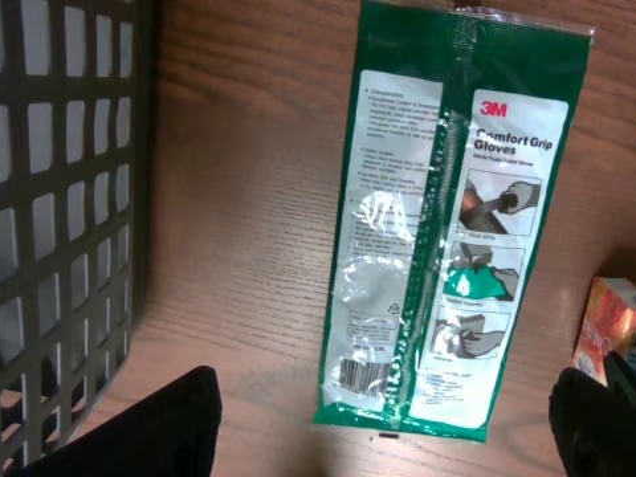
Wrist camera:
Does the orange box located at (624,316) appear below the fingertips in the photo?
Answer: no
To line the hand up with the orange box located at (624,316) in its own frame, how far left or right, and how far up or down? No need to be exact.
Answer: right by 15 centimeters, down by 8 centimeters
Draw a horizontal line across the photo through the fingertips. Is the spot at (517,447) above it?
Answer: no
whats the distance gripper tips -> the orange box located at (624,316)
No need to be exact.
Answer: 22 centimeters
